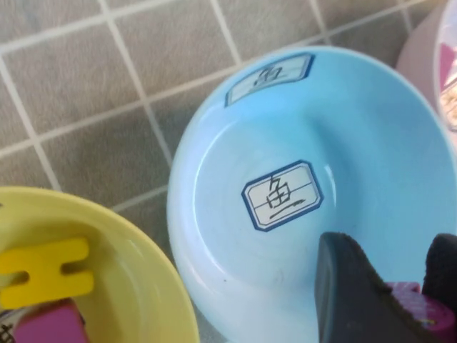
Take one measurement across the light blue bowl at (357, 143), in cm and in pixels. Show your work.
True span ≈ 12.2 cm
Edges: (176, 265), (436, 116)
Apparent span = √((436 - 176)² + (265 - 116)²) = 300 px
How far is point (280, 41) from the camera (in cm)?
21.7
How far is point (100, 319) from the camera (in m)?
0.187
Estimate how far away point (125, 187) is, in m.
0.193
